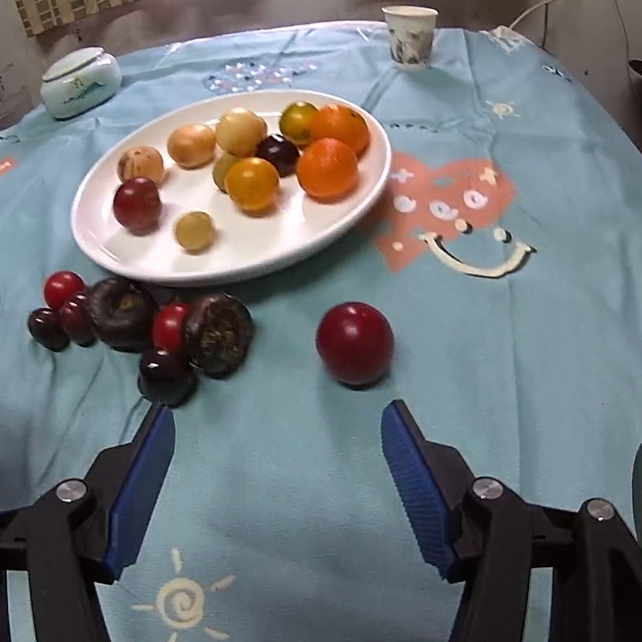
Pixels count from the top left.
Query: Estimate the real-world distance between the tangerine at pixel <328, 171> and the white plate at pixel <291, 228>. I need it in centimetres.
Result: ~4.8 centimetres
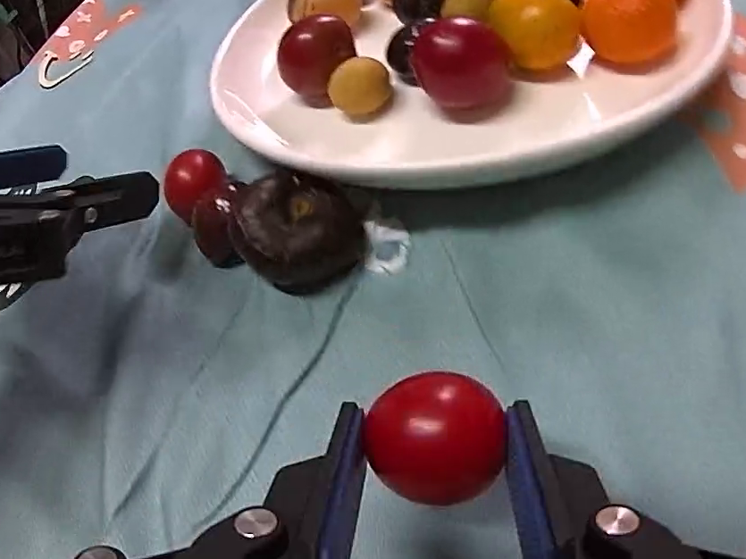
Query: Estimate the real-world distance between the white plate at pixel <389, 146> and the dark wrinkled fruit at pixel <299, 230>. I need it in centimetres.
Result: ~6.1 centimetres
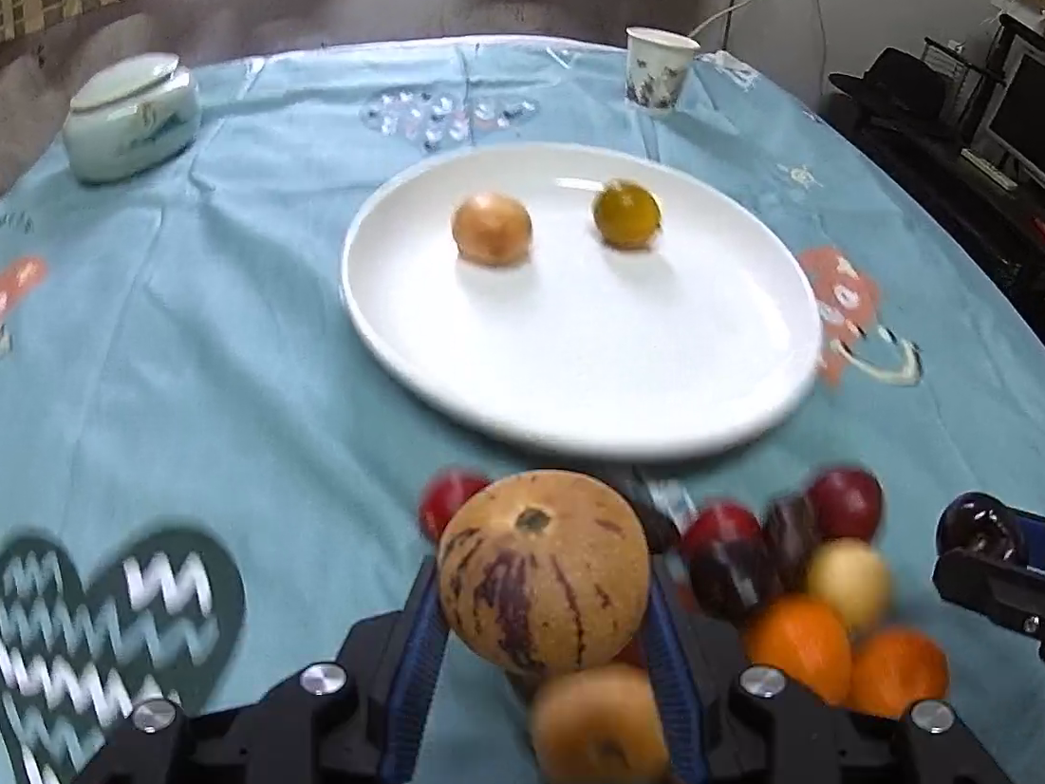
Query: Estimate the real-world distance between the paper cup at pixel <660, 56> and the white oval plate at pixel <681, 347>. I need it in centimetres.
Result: ~35.7 centimetres
